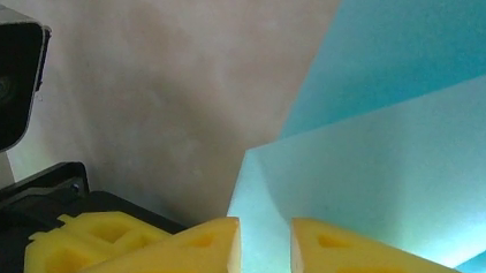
**Question:** What's the approach distance from the fingertips to the paper at <471, 88> in mm? Return JSON.
**Answer:** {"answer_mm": 13}

**Question:** Gripper needs to go left or right to reach the paper at <471, 88>? Return JSON.
**Answer:** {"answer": "right"}

